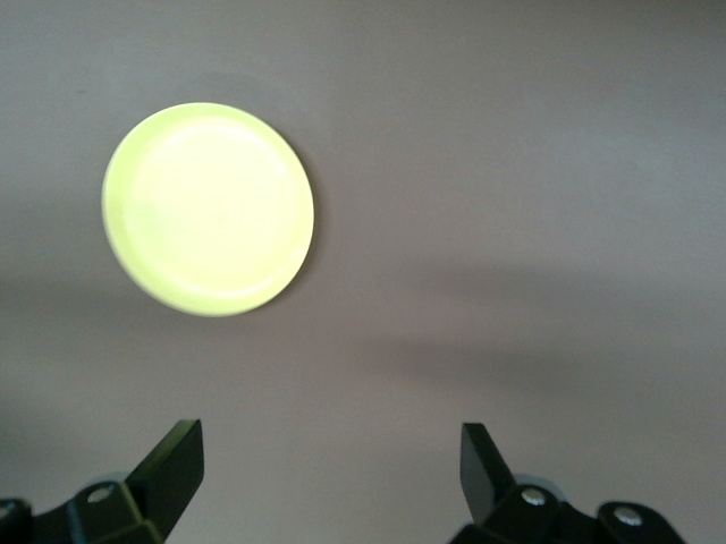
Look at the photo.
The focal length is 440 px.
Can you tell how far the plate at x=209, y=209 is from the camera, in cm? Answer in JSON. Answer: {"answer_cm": 39.2}
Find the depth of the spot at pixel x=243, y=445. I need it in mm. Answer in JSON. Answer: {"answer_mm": 449}
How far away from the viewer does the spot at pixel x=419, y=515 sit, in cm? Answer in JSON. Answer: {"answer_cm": 46.5}
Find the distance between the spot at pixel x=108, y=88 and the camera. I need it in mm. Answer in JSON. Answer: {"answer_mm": 376}
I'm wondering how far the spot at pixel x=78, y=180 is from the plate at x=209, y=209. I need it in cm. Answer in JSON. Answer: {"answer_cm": 12.2}
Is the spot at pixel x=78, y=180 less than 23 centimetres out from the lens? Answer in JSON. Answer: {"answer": false}
